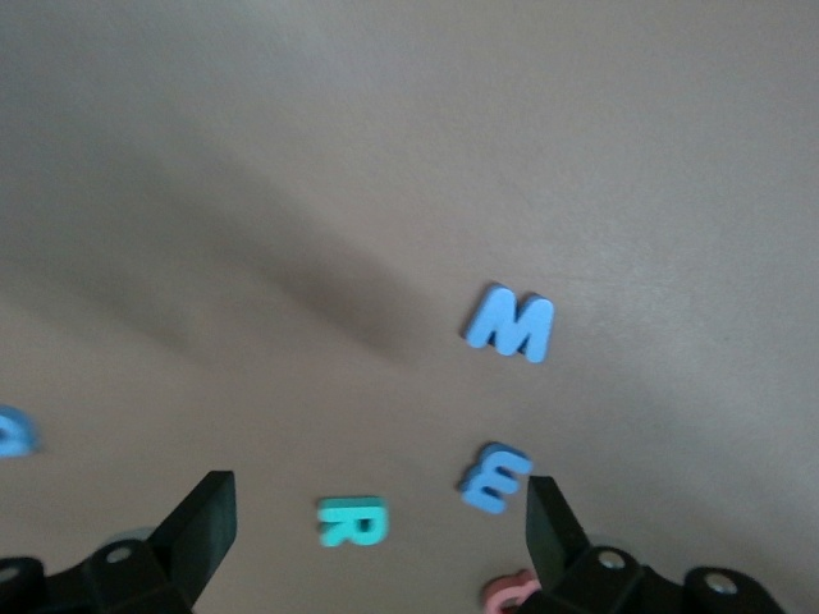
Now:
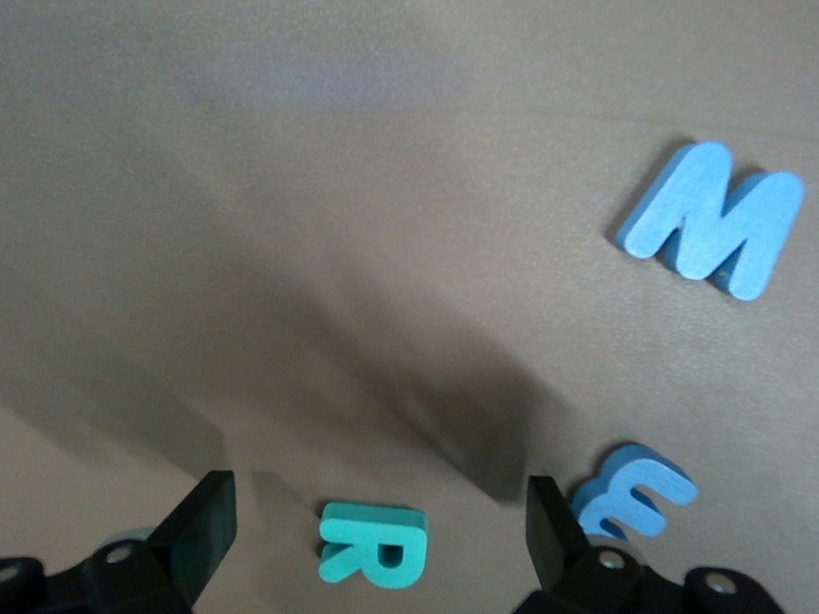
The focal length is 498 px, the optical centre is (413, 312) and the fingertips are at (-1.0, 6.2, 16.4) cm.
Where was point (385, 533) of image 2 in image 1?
[361, 512]
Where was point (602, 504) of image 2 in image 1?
[481, 479]
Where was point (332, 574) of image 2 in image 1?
[330, 541]
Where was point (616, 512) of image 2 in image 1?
[490, 483]
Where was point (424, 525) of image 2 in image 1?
[384, 504]
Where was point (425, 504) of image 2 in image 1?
[383, 492]
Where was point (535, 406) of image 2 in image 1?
[436, 427]
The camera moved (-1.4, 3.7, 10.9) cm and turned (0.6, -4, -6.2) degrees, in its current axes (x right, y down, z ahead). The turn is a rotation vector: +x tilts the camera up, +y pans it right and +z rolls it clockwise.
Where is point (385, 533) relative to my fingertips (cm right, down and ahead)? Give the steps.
Same point in image 1: (361, 512)
Lens distortion: small, but there's too little parallax to triangulate reliably
Depth ≈ 15.3 cm
Right of the camera = (x - centre x) · depth / focal length = (385 - 413) · 15.3 / 498 = -0.9 cm
Down from the camera = (y - centre y) · depth / focal length = (533 - 312) · 15.3 / 498 = 6.8 cm
Offset = (right, down, depth) - fingertips = (-0.9, 6.8, 15.3) - (-1.0, 6.2, 16.4) = (0.1, 0.6, -1.1) cm
Between the fingers? yes
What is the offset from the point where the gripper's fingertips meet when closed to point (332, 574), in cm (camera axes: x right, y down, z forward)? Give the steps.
Same point in image 1: (330, 541)
Lens distortion: small
With the camera's turn undone = (330, 541) rotated by (-0.6, 4, 6.2) degrees = (341, 536)
Disparity in y = 536 - 574 = -38 px
Pixels from centre = 536 - 312 = 224 px
Depth = (focal length · move down - pixels from centre · move ahead) / disparity = (498 · 3.7 - 224 · 10.9) / (-38) = (1842.6 - 2441.6) / (-38) = -599 / (-38) = 15.8 cm
Right of the camera = (x - centre x) · depth / focal length = (332 - 413) · 15.8 / 498 = -2.6 cm
Down from the camera = (y - centre y) · depth / focal length = (574 - 312) · 15.8 / 498 = 8.3 cm
Offset = (right, down, depth) - fingertips = (-2.6, 8.3, 15.8) - (-1.0, 6.2, 16.4) = (-1.6, 2.1, -0.6) cm
Between the fingers? no
